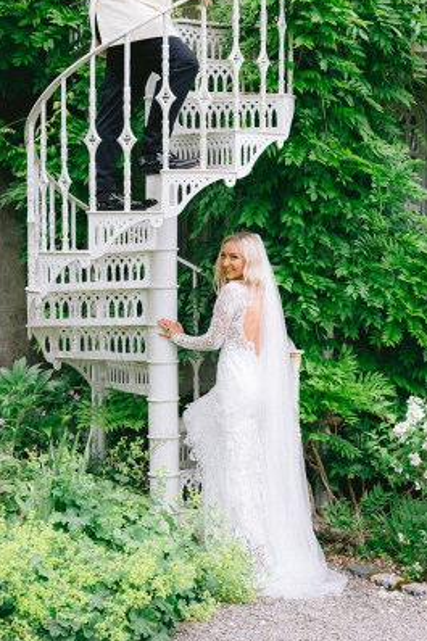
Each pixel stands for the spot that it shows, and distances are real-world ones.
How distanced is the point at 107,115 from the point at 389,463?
2747 millimetres

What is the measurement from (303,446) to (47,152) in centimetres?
271

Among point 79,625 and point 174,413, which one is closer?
point 79,625

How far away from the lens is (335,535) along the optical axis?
8725mm

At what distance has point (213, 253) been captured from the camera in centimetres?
914

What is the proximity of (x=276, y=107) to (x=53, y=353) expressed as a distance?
214 centimetres

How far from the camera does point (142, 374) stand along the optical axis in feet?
27.3

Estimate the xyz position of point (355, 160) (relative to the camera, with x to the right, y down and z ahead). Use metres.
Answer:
(0.91, -1.03, 8.63)

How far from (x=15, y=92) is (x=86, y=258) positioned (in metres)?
2.62

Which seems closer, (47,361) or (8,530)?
(8,530)

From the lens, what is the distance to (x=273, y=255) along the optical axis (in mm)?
8788

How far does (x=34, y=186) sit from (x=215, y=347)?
65.0 inches

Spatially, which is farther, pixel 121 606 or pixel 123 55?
pixel 123 55

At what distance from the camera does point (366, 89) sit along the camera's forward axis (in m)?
8.71

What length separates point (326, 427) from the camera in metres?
8.81

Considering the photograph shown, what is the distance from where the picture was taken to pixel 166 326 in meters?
8.03

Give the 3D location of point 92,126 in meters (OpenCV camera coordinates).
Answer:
(-0.69, -1.11, 7.68)

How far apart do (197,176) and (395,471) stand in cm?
230

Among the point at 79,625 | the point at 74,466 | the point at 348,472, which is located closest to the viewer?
the point at 79,625

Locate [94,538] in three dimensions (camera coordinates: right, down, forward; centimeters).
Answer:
(-62, 113, 705)

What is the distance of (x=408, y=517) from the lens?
8269 millimetres

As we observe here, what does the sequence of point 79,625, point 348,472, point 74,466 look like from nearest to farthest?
point 79,625 < point 74,466 < point 348,472

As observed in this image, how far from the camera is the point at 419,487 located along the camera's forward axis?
8094 mm
